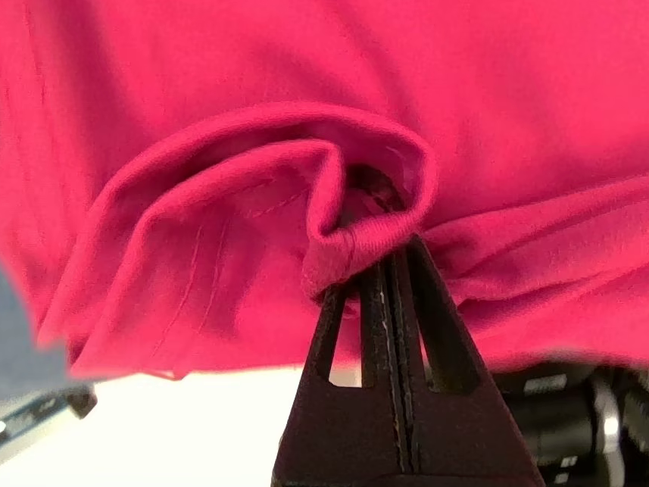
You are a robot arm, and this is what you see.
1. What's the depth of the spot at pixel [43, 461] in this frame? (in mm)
859 millimeters
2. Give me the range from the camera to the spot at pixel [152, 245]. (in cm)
13.5 centimeters
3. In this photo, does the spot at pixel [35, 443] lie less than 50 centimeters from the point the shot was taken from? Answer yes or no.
no
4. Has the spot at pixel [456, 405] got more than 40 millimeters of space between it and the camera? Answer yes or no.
yes
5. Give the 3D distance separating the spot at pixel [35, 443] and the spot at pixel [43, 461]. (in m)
0.041 meters
